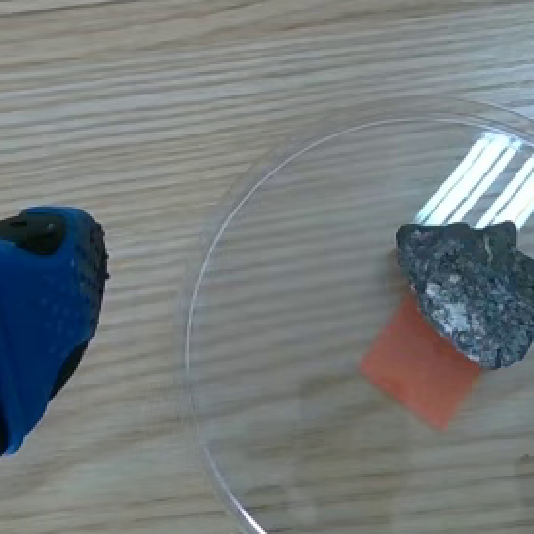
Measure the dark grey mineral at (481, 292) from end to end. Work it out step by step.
Actual size ~ 2.8 cm
Opposite edges: (450, 224), (513, 362)
Size in pixels = sqrt((513 - 450)**2 + (362 - 224)**2) = 152 px
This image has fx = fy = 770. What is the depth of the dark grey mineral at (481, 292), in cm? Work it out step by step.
Distance = focal length * actual size / size in pixels = 770 * 2.8 / 152 = 14.2 cm
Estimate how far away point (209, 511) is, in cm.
13.7
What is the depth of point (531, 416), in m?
0.14
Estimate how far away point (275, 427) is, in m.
0.14
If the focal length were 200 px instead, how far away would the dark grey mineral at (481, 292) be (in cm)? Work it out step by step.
Distance = focal length * actual size / size in pixels = 200 * 2.8 / 152 = 3.7 cm
